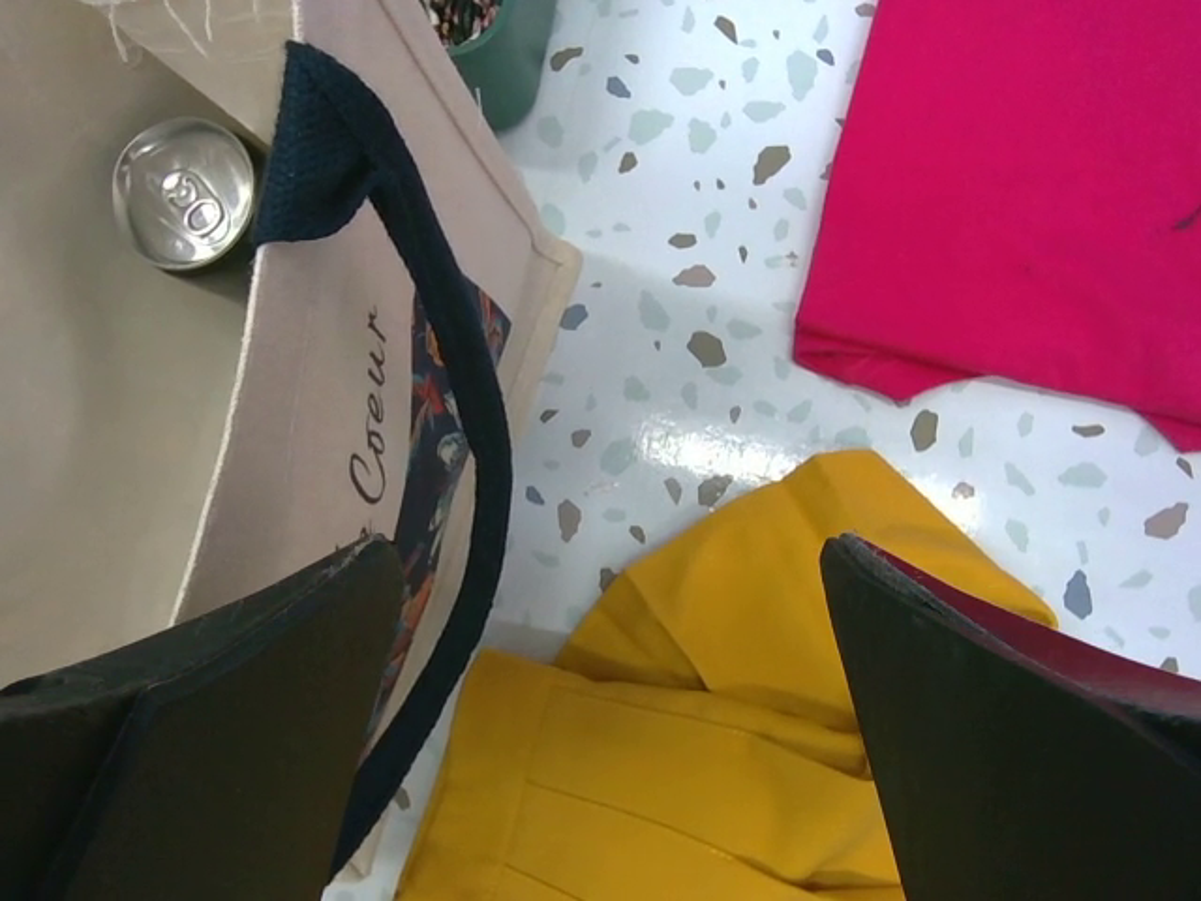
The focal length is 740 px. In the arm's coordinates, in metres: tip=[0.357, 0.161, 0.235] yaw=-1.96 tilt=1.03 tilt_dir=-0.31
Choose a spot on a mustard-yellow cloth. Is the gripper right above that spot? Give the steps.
Mustard-yellow cloth: at (682, 761)
Going straight down, the gripper lands at: (669, 563)
Error right in the picture ≈ 0.006 m
Error up in the picture ≈ -0.082 m
Picture right, in the arm's axes = (cos(yaw), sin(yaw)) = (cos(-1.96), sin(-1.96)) = (-0.379, -0.925)
Picture up, in the arm's axes = (-sin(yaw), cos(yaw)) = (0.925, -0.379)
Move = error right × picture right + error up × picture up = 0.006 × (-0.379, -0.925) + (-0.082) × (0.925, -0.379) = (-0.078, 0.026) m
Target = tip + move = (0.357, 0.161) + (-0.078, 0.026) = (0.279, 0.187) m
Distance to move = √((-0.078)² + 0.026²) = 0.082 m
Lined up (within 0.02 m)? 0.082 ≥ 0.02, so no
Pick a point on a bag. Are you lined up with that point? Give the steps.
Bag: at (136, 445)
Going straight down, the gripper lands at: (669, 563)
Error right in the picture ≈ -0.230 m
Error up in the picture ≈ 0.050 m
Picture right, in the arm's axes = (cos(yaw), sin(yaw)) = (cos(-1.96), sin(-1.96)) = (-0.379, -0.925)
Picture up, in the arm's axes = (-sin(yaw), cos(yaw)) = (0.925, -0.379)
Move = error right × picture right + error up × picture up = -0.230 × (-0.379, -0.925) + 0.050 × (0.925, -0.379) = (0.133, 0.194) m
Target = tip + move = (0.357, 0.161) + (0.133, 0.194) = (0.490, 0.355) m
Distance to move = √(0.133² + 0.194²) = 0.235 m
Lined up (within 0.02 m)? 0.235 ≥ 0.02, so no
